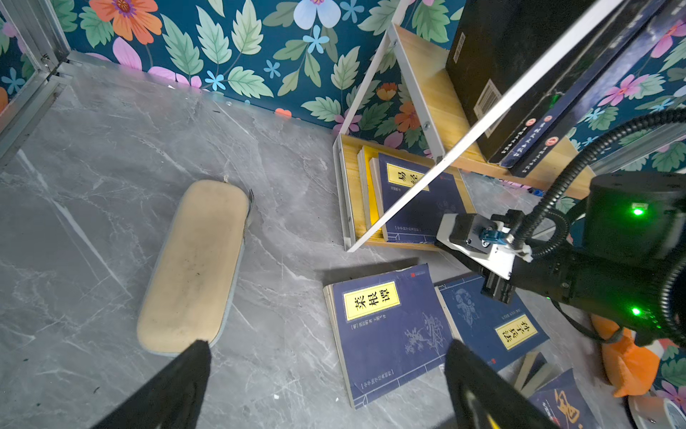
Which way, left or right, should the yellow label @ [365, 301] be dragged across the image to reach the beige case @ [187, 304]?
left

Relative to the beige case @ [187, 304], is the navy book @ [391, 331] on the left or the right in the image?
right

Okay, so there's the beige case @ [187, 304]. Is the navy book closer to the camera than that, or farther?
farther

